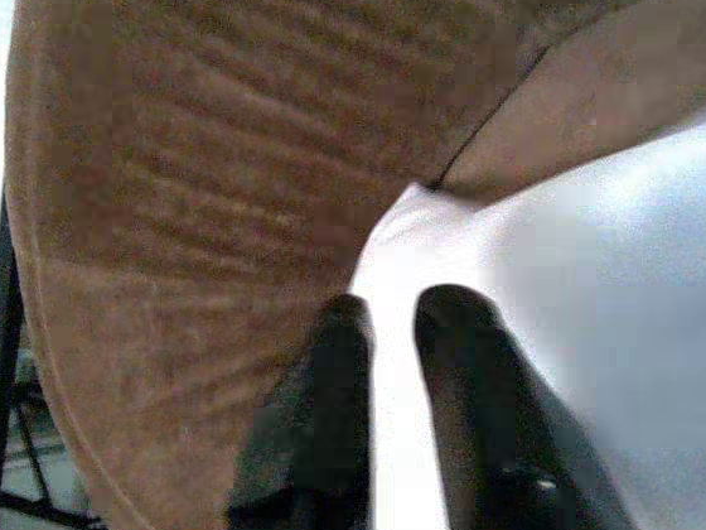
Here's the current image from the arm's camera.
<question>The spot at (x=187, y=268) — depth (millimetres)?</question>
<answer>Around 488 millimetres</answer>
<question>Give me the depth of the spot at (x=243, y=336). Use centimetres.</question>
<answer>Around 51.2 centimetres</answer>
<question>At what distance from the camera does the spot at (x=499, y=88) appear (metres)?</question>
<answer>Around 0.461 metres</answer>
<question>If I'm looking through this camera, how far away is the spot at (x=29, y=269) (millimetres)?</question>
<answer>Around 499 millimetres</answer>
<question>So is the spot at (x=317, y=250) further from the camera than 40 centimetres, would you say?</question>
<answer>Yes</answer>
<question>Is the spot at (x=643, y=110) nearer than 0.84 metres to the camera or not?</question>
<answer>Yes</answer>
